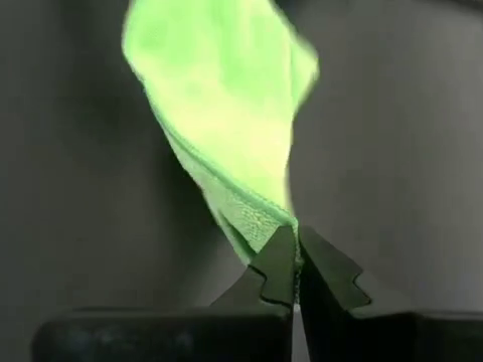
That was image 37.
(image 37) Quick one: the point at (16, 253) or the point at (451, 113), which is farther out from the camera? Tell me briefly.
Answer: The point at (451, 113), by depth.
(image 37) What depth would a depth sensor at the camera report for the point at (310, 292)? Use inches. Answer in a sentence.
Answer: It's roughly 3.2 inches from the lens.
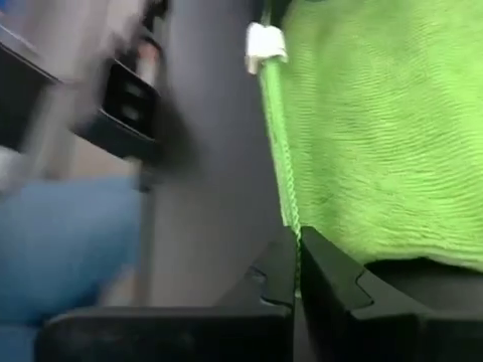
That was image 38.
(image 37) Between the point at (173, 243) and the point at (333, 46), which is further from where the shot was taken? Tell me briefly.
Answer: Probably the point at (333, 46).
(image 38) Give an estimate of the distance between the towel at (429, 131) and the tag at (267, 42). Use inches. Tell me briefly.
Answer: Looks like 3.3 inches.
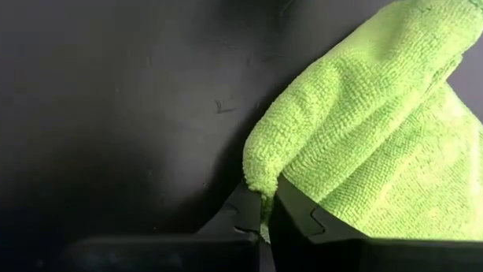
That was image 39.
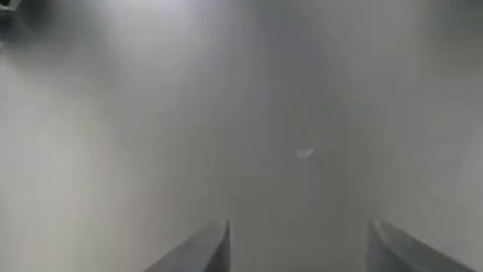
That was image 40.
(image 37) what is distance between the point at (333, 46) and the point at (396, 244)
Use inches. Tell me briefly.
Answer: 10.7 inches
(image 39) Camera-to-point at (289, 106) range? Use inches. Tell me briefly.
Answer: 4.0 inches or so.
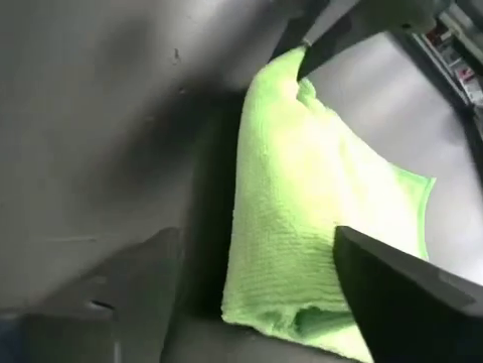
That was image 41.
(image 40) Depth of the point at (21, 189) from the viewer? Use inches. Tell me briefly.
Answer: Depth: 8.1 inches.
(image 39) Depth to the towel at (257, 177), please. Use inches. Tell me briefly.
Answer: Estimated at 3.6 inches.
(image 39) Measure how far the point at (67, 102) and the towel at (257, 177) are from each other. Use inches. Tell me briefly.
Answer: Estimated: 2.9 inches.
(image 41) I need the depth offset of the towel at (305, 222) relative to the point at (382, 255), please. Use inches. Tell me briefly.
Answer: Estimated 1.2 inches.
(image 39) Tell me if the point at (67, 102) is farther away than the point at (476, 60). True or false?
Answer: false
